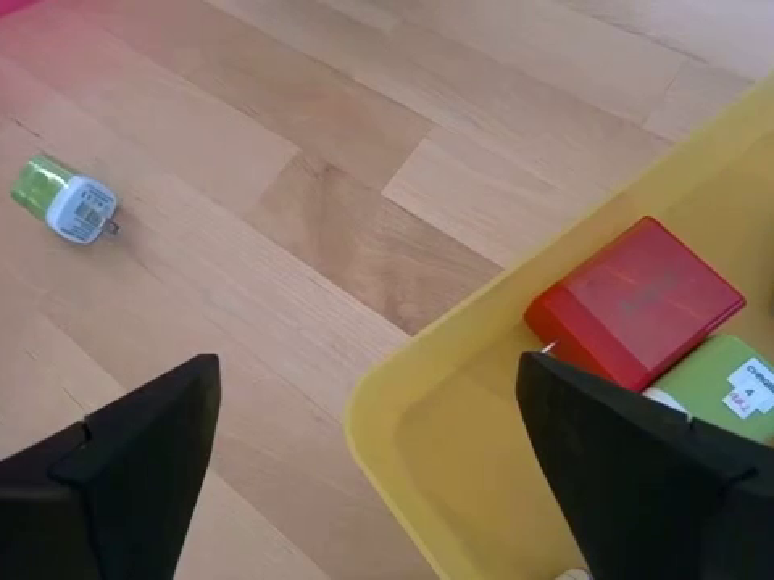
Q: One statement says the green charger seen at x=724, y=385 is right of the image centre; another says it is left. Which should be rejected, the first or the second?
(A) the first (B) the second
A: B
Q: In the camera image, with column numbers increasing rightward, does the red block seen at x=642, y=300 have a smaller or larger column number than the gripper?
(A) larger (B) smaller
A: A
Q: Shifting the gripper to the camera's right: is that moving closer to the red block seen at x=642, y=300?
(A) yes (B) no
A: A
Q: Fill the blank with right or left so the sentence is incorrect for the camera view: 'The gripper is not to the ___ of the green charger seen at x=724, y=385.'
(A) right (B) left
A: B
